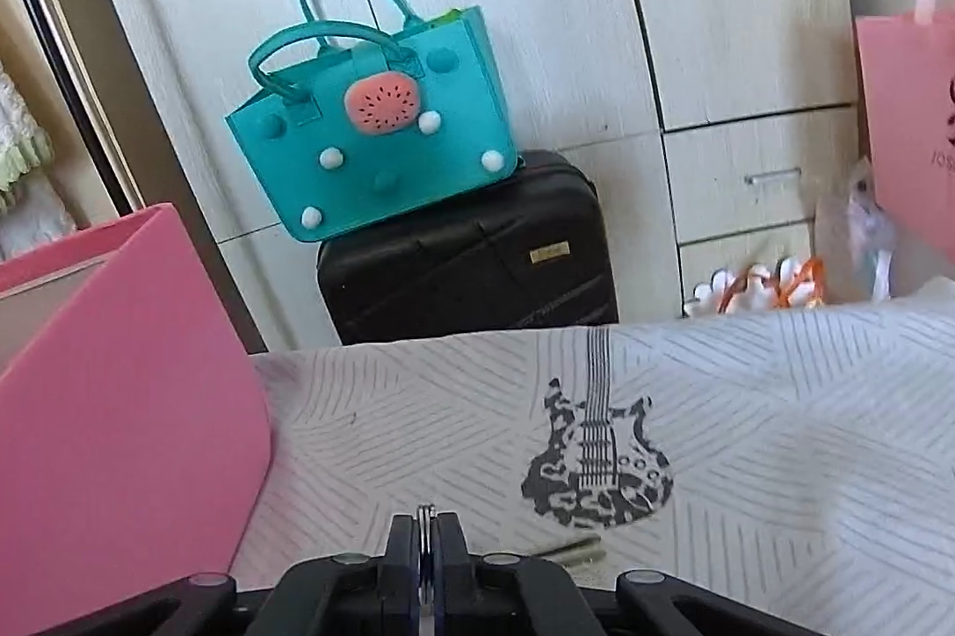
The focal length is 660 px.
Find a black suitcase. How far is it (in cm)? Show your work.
Position in the image: (514, 253)
Endpoints: (318, 258), (605, 234)
Span in pixels = sqrt((605 - 318)^2 + (258 - 234)^2) = 288 px
Physical span: about 35.2 cm
Distance = focal length * physical span / span in pixels = 660 * 35.2 / 288 = 80.7 cm
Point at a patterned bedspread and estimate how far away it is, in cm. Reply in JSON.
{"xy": [890, 480], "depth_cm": 17.2}
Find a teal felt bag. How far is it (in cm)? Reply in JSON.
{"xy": [372, 130], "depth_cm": 69.2}
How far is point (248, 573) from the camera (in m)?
0.223
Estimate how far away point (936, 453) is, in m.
0.172
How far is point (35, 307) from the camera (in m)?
0.264
